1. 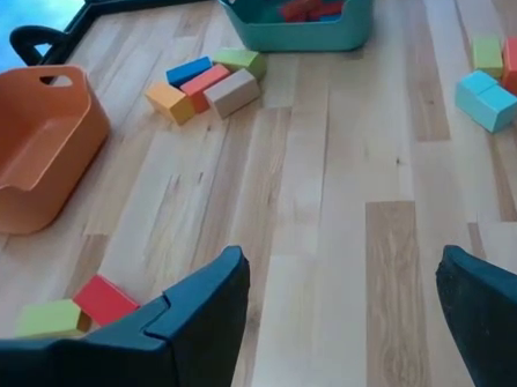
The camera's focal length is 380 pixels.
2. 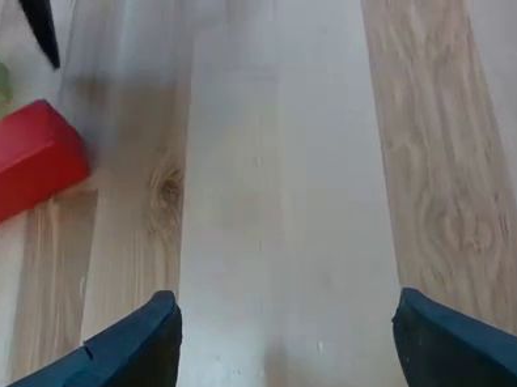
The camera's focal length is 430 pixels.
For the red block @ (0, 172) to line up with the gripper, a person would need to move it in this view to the right.
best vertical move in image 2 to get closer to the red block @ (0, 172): up
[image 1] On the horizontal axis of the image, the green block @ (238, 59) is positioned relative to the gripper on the left.
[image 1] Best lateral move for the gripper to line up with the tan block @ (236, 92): left.
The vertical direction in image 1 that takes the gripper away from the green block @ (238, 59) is down.
